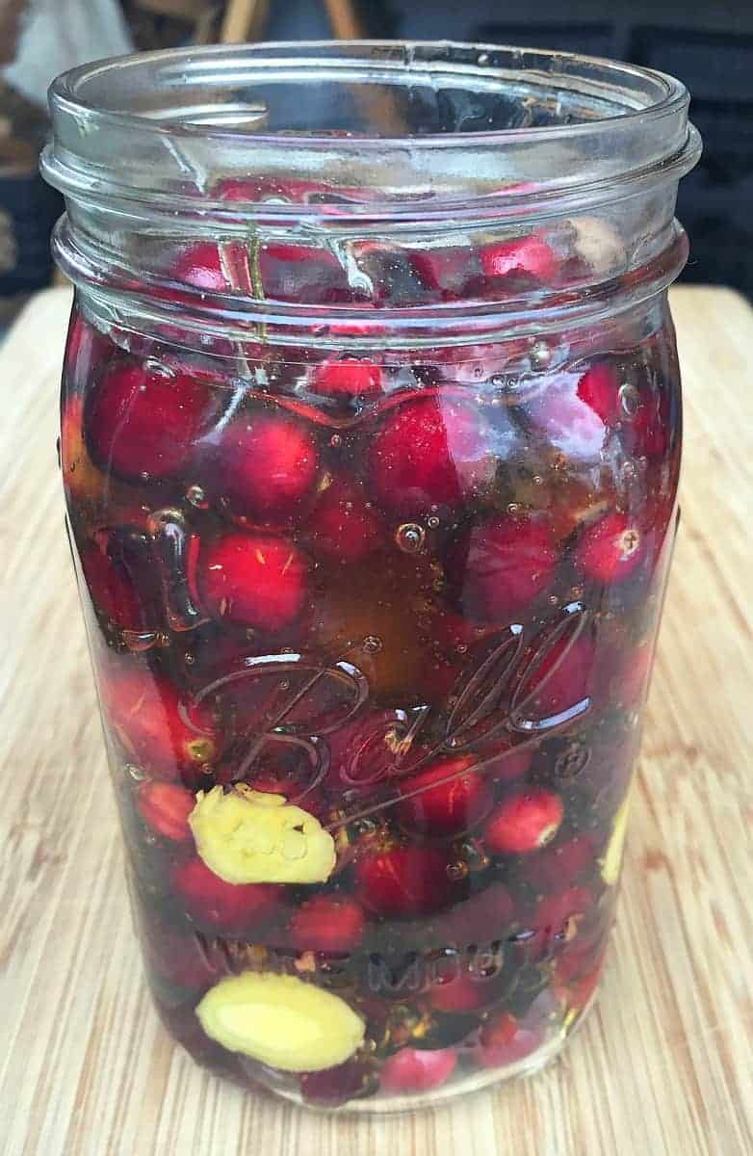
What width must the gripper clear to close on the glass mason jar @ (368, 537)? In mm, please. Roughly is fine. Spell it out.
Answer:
eighty-two millimetres
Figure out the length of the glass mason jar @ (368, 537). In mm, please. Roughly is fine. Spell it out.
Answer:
one hundred forty-five millimetres
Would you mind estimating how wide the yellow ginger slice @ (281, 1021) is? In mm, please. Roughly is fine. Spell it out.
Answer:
fourteen millimetres
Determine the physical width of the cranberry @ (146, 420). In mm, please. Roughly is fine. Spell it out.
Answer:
eighteen millimetres
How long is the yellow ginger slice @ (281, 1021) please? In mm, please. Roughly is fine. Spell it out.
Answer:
twenty-six millimetres
